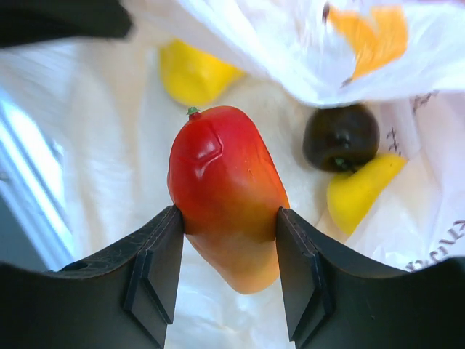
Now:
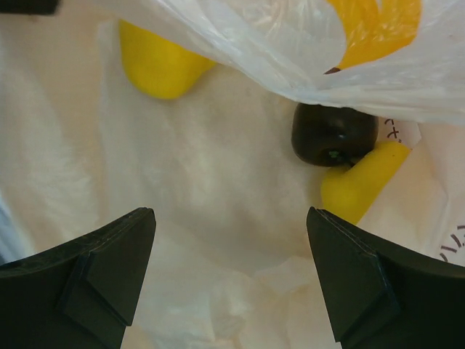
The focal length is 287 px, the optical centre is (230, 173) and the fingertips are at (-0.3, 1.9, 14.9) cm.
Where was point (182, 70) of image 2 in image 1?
[213, 81]
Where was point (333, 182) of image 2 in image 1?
[337, 186]
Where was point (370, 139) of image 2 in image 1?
[371, 150]
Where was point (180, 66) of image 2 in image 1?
[213, 78]
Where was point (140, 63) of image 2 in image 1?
[178, 75]
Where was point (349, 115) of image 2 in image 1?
[354, 127]
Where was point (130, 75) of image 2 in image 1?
[167, 85]
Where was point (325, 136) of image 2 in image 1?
[332, 145]
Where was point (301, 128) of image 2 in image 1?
[311, 138]
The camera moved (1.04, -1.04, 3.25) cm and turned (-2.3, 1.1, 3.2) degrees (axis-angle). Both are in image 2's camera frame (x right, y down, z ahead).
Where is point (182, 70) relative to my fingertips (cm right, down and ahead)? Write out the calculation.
Same point in image 1: (213, 81)
Lens distortion: small
Without the rotation = (213, 81) rotated by (2.3, -1.1, -3.2) degrees = (202, 69)
Shift in x = 202 - 182 = 20 px
Pixels from centre = 202 - 230 = -28 px
Depth = (focal length * move right - pixels from centre * move ahead) / shift = (287 * 1.04 - (-28) * 3.25) / 20 = (298.48 - (-91)) / 20 = 389.48 / 20 = 19.5 cm
Right of the camera = (x - centre x) * depth / focal length = (182 - 230) * 19.5 / 287 = -3.3 cm
Down from the camera = (y - centre y) * depth / focal length = (70 - 173) * 19.5 / 287 = -7.0 cm
Offset = (right, down, depth) - fingertips = (-3.3, -7.0, 19.5) - (-0.3, 1.9, 14.9) = (-3.0, -8.9, 4.6) cm
Is that point where the fingertips would close? no
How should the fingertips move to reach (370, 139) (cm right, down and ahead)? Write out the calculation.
Same point in image 1: (371, 150)
Lens distortion: small
Without the rotation = (371, 150) rotated by (2.3, -1.1, -3.2) degrees = (363, 131)
Shift in y = 131 - 139 = -8 px, too small to triangulate
Depth by eye ~ 19.5 cm
Right of the camera = (x - centre x) * depth / focal length = (370 - 230) * 19.5 / 287 = 9.5 cm
Down from the camera = (y - centre y) * depth / focal length = (139 - 173) * 19.5 / 287 = -2.3 cm
Offset = (right, down, depth) - fingertips = (9.5, -2.3, 19.5) - (-0.3, 1.9, 14.9) = (9.8, -4.2, 4.6) cm
Is that point where the fingertips would close? no
